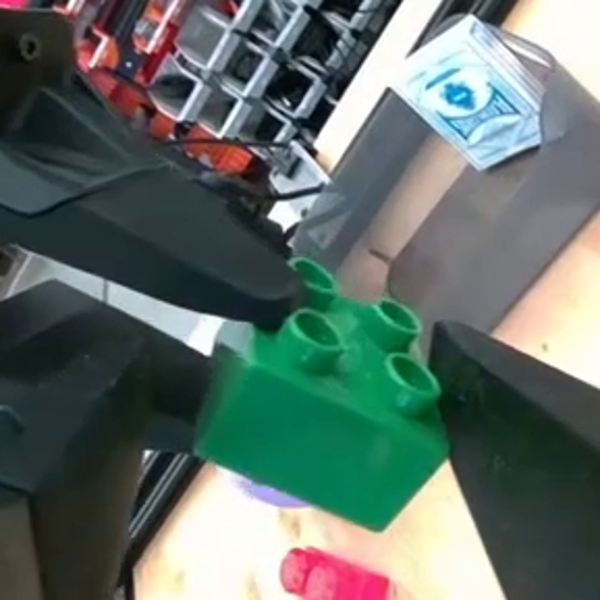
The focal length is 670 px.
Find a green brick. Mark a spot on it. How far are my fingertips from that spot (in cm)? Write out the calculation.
Where the fingertips would meet: at (288, 348), depth ≈ 10.9 cm
Green brick: at (324, 401), depth ≈ 9.4 cm
Forward = object depth − fingertip depth = 9.4 − 10.9 = -1.5 cm
Right of the fingertips ≈ 0.4 cm
Down from the fingertips ≈ 0.5 cm
Straight-line distance = √(forward² + right² + down²) = √((-1.5)² + 0.4² + 0.5²) = 1.6 cm
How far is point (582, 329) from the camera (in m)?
0.347
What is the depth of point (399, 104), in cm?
51.7
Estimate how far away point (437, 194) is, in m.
0.499
